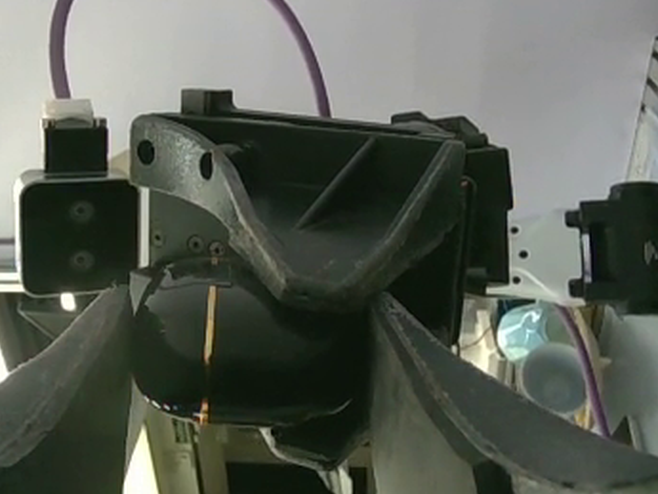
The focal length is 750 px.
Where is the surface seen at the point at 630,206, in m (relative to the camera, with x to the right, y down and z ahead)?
(0.196, -0.027, 0.504)

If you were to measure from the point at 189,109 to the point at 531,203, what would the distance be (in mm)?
703

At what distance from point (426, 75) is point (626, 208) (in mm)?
342

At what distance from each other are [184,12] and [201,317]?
0.686 m

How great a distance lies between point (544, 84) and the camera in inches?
31.41

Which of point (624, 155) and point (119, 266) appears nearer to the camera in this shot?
point (119, 266)

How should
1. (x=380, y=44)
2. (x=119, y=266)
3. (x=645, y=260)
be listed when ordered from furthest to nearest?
(x=380, y=44)
(x=645, y=260)
(x=119, y=266)

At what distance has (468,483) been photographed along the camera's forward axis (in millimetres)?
81

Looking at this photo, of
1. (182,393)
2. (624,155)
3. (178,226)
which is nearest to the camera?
(182,393)

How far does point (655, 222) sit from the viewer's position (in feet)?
1.636

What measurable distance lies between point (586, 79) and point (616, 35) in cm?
5.2

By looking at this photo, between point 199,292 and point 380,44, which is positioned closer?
point 199,292

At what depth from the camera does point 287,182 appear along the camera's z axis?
0.208 metres

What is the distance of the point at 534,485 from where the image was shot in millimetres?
63

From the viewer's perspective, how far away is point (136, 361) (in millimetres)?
136

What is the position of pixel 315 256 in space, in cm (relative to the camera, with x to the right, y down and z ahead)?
(-0.3, 0.2, 14.7)

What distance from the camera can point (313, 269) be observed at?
5.50 inches

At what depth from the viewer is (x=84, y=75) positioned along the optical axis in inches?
31.55

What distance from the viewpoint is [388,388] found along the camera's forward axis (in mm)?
127

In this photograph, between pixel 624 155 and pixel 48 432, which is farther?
pixel 624 155

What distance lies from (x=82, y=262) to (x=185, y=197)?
69 mm

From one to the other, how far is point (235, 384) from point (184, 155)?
9.4 centimetres

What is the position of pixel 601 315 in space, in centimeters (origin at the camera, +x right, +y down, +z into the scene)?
(33.2, 8.2, 95.0)
